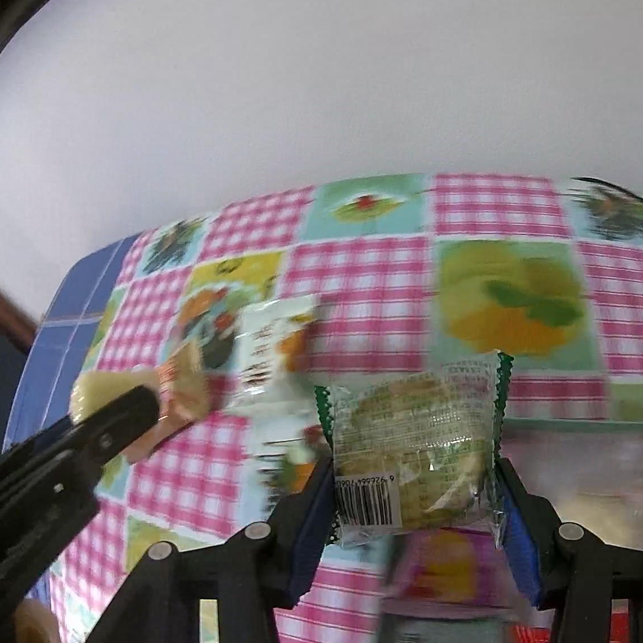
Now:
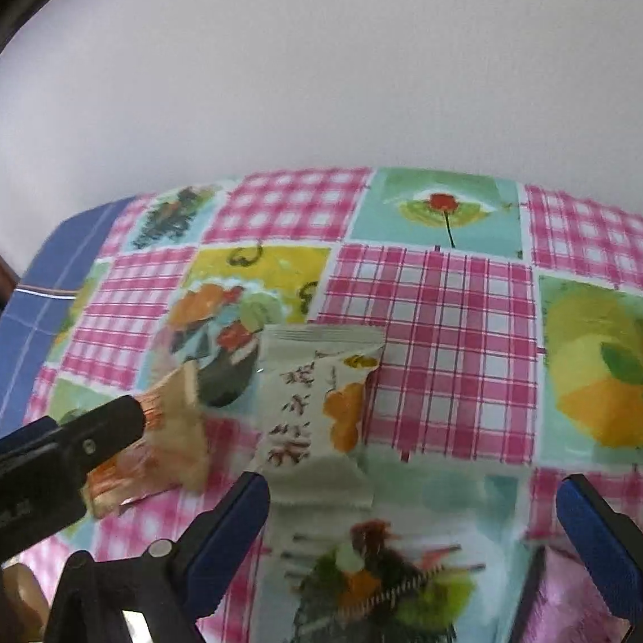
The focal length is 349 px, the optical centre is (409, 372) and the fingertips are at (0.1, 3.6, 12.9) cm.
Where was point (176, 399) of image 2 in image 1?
[186, 363]
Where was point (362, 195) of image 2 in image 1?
[308, 208]
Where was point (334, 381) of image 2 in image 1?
[284, 332]
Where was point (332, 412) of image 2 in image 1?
[283, 351]
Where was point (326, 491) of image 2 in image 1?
[281, 405]
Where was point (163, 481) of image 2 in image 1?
[178, 423]
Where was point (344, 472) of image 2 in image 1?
[290, 388]
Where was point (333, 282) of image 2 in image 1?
[288, 273]
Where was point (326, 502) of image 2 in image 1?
[281, 413]
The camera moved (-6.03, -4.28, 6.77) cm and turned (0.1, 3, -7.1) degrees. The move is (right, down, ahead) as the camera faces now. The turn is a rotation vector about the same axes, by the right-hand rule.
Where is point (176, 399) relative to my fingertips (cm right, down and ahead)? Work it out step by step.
In image 1: (186, 363)
Lens distortion: too large to triangulate
Depth ≈ 14.6 cm
Right of the camera ≈ -11.7 cm
Down from the camera ≈ 1.4 cm
Offset = (right, down, depth) − fingertips = (-11.7, 1.4, 14.6) − (0.1, 3.6, 12.9) = (-11.8, -2.2, 1.7) cm
Would the fingertips close on that exact spot? no
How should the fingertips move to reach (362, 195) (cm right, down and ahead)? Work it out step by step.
In image 1: (308, 208)
Lens distortion: too large to triangulate
Depth ≈ 23.3 cm
Right of the camera ≈ -3.5 cm
Down from the camera ≈ -13.2 cm
Offset = (right, down, depth) − fingertips = (-3.5, -13.2, 23.3) − (0.1, 3.6, 12.9) = (-3.6, -16.8, 10.4) cm
Would the fingertips close on that exact spot? no
